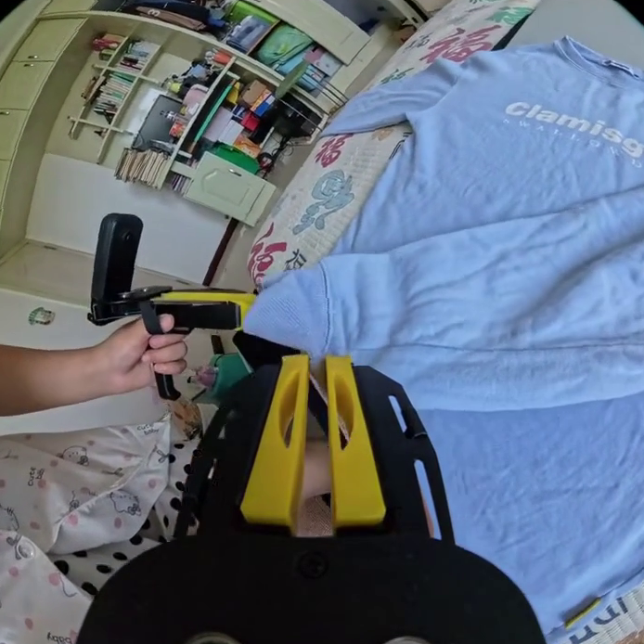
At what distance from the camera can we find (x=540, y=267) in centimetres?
24.3

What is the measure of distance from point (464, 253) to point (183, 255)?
3.665 m

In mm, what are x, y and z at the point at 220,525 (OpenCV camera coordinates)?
(-25, 49, 47)

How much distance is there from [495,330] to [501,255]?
10.0 centimetres

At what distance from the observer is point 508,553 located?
16.4 cm

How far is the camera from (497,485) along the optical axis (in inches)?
8.21

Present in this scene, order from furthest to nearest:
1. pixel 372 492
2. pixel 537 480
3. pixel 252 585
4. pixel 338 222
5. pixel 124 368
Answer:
pixel 338 222 → pixel 124 368 → pixel 537 480 → pixel 372 492 → pixel 252 585

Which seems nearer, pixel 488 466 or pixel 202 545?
pixel 202 545

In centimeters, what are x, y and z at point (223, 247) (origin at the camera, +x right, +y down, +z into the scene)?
(-134.3, -105.7, 338.6)

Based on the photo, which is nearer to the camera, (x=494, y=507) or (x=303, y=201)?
(x=494, y=507)

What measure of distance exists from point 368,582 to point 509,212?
0.407 m

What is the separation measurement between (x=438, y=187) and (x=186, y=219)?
3.384 meters

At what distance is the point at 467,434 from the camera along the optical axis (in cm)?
25.5

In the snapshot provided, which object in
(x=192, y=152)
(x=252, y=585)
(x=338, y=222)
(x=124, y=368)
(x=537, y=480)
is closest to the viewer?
(x=252, y=585)

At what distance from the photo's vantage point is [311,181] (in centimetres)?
76.2

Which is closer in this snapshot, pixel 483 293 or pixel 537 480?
pixel 537 480

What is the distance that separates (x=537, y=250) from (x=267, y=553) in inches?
14.72

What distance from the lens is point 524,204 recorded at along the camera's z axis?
27.1cm

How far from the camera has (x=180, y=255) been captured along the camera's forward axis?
320.7 cm

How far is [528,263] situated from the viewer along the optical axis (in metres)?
0.256

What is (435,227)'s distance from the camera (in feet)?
1.217

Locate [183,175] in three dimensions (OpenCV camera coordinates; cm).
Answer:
(-140.4, -156.8, 228.3)

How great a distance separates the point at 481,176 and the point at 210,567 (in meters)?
0.487
